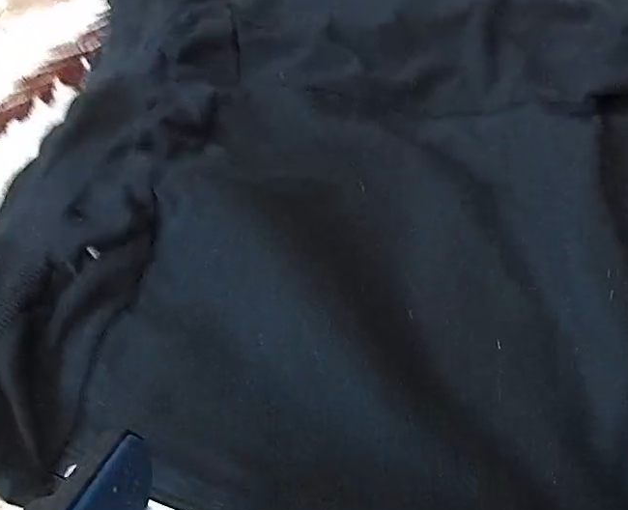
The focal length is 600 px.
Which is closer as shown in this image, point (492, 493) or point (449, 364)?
point (492, 493)

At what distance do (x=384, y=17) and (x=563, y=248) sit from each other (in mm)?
135

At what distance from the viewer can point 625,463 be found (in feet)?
0.385

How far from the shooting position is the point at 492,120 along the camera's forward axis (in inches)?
7.96

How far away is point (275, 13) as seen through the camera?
0.914ft

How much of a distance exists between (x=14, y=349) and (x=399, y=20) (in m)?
0.192

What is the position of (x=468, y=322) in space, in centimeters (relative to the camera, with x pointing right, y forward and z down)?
(3.9, 14.8, 1.7)

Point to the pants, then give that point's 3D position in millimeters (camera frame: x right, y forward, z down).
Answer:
(405, 230), at (26, 171, -7)

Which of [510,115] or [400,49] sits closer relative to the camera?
[510,115]

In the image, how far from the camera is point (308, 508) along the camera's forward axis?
0.122 m

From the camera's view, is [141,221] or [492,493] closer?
[492,493]

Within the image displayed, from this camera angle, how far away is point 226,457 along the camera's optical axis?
13.2cm

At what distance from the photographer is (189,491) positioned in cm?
12.8

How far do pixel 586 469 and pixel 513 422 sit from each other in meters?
0.021

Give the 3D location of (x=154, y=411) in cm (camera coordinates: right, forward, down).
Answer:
(-4.0, 14.1, 3.8)

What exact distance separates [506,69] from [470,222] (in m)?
0.086

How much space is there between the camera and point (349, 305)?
15.0 cm

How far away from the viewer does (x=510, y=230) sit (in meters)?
0.166
